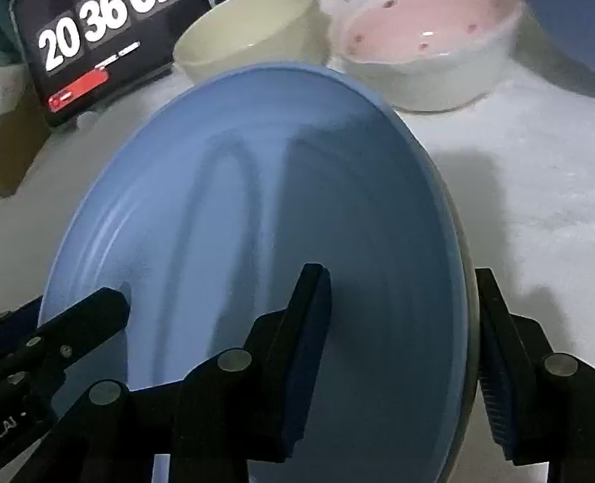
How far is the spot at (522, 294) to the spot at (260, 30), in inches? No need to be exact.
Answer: approx 12 in
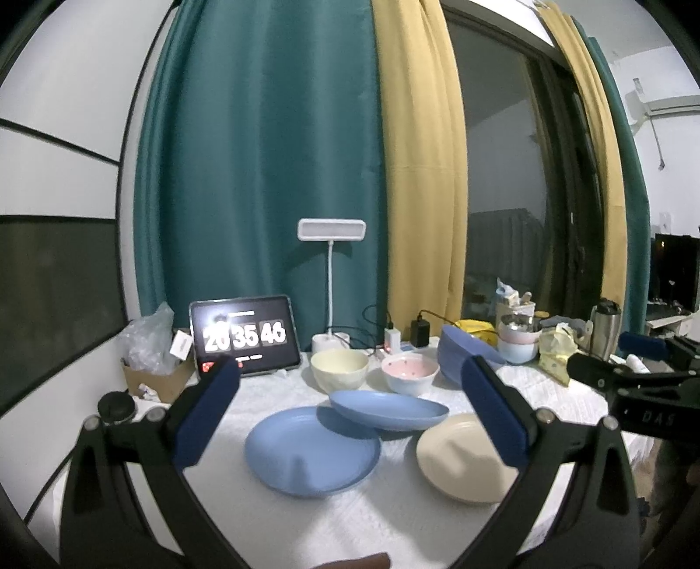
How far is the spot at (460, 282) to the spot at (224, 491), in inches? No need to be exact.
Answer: approx 29 in
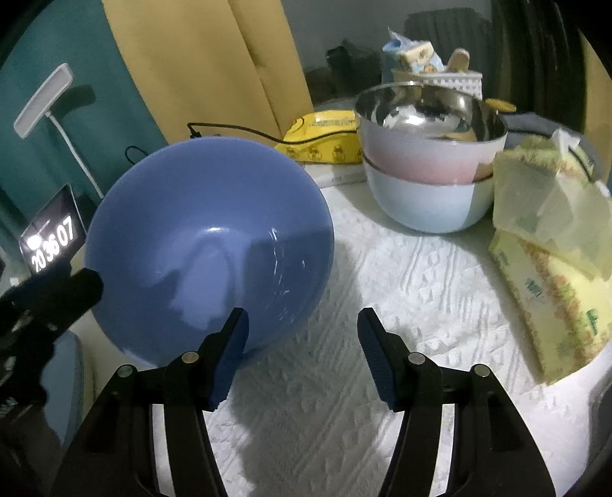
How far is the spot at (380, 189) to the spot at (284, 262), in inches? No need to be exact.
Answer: approx 4 in
